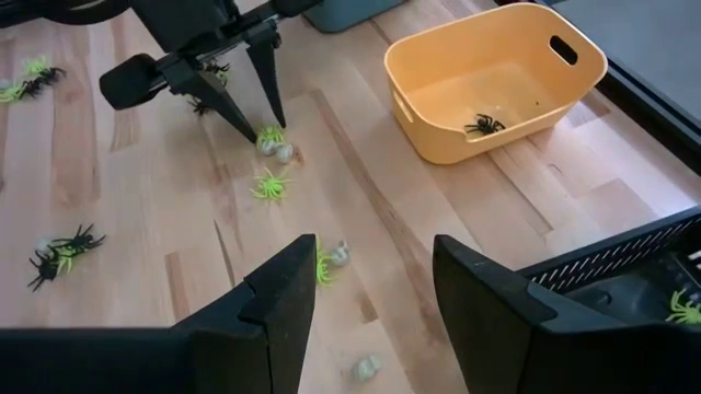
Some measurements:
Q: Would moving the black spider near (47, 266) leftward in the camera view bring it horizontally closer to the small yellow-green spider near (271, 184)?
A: No
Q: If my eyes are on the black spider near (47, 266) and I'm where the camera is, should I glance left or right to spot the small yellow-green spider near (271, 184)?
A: Right
